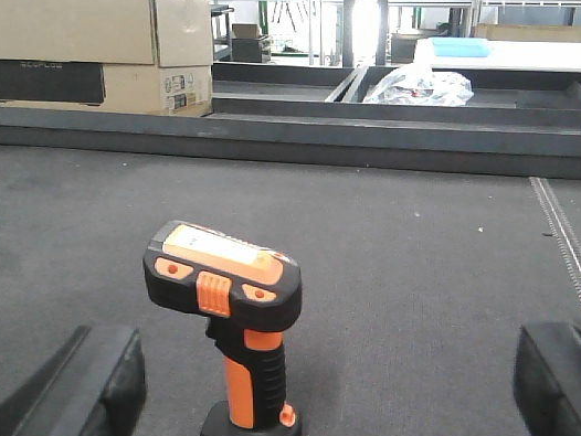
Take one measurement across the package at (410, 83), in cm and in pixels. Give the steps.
True size ~ 26.0 cm
Edges: (377, 82), (469, 86)
Size in pixels = sqrt((469 - 377)**2 + (86 - 82)**2) = 92 px
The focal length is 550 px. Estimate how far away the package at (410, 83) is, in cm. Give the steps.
Distance = focal length * true size / size in pixels = 550 * 26.0 / 92 = 155.4 cm
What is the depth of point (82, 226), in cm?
77.3
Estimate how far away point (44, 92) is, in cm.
103.0
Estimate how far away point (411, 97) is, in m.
1.508
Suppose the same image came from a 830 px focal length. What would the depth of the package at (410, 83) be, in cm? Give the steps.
Distance = focal length * true size / size in pixels = 830 * 26.0 / 92 = 234.6 cm
